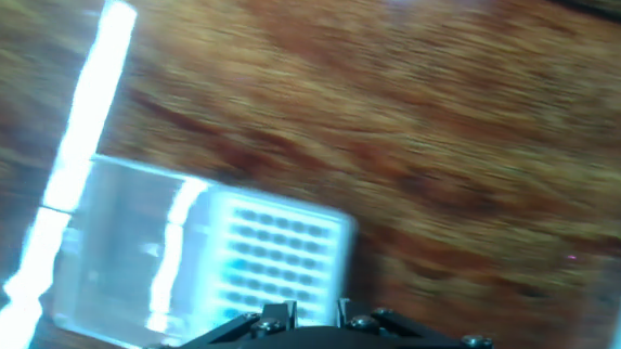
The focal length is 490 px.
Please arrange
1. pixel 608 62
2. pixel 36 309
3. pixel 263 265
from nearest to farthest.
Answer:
1. pixel 263 265
2. pixel 608 62
3. pixel 36 309

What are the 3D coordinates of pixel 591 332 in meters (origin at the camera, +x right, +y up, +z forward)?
(0.209, -0.117, 0.361)

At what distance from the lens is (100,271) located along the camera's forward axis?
37.5 cm

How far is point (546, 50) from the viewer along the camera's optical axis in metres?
0.355

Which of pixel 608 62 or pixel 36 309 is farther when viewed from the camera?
pixel 36 309

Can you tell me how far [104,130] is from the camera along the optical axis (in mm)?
371

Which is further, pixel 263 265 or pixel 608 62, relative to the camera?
pixel 608 62

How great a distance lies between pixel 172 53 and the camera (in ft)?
1.205

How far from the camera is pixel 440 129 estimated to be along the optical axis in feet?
1.183

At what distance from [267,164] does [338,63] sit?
0.092m

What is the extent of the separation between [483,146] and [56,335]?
35.1 centimetres

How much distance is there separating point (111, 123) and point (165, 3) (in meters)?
0.097

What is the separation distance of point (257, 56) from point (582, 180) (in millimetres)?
257

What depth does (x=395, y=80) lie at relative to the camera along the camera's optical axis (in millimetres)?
361

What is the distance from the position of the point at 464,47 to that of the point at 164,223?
0.259m

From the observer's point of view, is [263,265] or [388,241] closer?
[263,265]

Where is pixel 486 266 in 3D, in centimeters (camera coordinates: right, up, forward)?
(13.1, -6.8, 36.3)

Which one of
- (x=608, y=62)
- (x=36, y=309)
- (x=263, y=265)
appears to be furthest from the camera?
(x=36, y=309)

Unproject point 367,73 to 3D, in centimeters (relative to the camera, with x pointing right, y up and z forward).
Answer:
(4.3, 7.5, 36.2)

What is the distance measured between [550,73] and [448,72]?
7.4cm

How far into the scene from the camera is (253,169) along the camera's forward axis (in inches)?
14.48

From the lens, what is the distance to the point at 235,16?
14.34 inches

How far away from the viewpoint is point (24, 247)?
377mm
